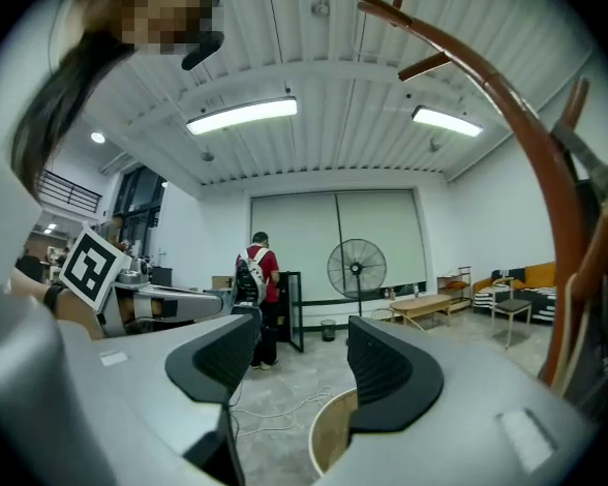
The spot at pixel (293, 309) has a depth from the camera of 204.0 cm.
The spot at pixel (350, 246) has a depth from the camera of 206.6 cm.
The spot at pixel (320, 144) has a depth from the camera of 210.9 cm.
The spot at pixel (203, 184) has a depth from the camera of 284.4 cm.
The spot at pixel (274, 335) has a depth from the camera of 138.9 cm.
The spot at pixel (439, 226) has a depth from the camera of 252.8 cm.
